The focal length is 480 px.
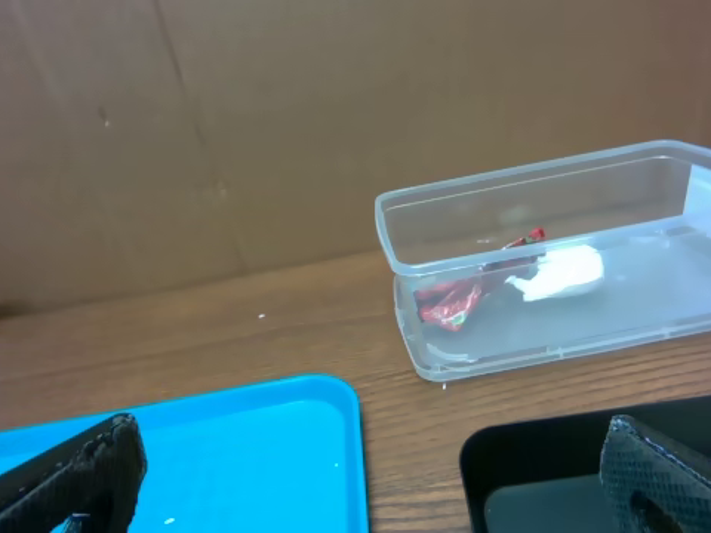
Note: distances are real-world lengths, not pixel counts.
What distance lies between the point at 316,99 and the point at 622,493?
532 millimetres

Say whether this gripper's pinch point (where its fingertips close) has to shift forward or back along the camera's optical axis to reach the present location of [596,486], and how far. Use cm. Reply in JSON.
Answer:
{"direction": "forward", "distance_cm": 17.4}

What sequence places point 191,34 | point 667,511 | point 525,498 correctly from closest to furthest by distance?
point 667,511 → point 525,498 → point 191,34

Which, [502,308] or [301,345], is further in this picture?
[301,345]

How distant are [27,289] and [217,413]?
0.43 m

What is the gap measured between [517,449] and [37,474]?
25.8 cm

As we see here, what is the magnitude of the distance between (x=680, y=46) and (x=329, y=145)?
1.377 feet

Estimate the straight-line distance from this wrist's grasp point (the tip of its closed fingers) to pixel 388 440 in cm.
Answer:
26.0

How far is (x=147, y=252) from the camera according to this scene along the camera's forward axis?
638 mm

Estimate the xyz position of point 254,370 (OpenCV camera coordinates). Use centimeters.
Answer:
(-9.4, 9.7, 45.0)

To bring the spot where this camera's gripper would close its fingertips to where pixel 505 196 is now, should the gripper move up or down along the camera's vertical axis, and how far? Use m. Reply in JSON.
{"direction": "up", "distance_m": 0.107}

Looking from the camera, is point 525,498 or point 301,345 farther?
point 301,345

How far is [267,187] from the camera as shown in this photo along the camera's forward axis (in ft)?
1.97

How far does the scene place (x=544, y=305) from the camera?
36.2cm

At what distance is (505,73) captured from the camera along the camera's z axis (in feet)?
1.78

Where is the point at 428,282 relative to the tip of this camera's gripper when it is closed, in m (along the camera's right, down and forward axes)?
(0.049, -0.024, 0.243)

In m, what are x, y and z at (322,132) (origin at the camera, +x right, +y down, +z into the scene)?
(-0.039, -0.159, 0.572)

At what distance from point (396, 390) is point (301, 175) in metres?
0.32

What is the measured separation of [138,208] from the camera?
2.001ft

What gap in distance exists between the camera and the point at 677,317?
37.9 centimetres

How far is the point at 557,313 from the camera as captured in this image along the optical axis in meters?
0.37

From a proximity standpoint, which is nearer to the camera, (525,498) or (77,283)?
(525,498)

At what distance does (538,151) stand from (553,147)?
0.73 inches

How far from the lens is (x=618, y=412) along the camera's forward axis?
0.27 meters

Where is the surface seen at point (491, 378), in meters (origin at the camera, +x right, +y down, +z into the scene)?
(0.106, 0.088, 0.373)

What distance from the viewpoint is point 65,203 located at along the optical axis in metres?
0.61

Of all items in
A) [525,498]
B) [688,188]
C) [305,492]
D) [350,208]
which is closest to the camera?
[525,498]
